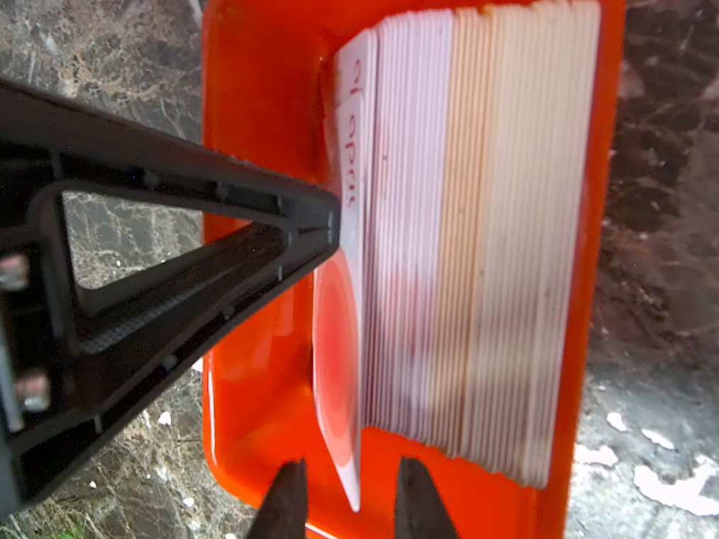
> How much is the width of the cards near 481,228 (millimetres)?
51mm
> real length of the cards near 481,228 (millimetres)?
84mm
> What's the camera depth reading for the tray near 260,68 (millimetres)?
133mm
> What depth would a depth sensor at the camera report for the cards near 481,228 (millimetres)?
93mm
